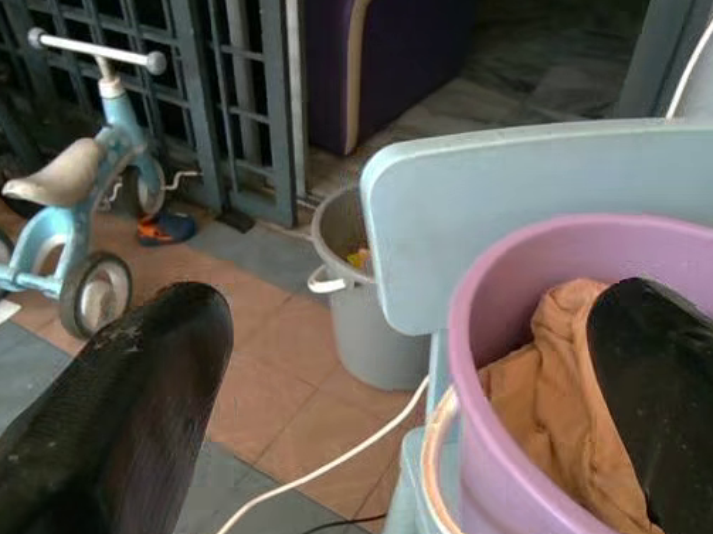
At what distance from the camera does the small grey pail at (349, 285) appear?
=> 91.8cm
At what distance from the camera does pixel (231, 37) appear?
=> 122.1cm
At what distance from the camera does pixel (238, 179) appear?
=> 144.0cm
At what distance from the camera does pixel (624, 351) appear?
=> 8.8cm
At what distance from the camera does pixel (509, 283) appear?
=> 45.8cm
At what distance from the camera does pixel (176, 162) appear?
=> 145.5cm
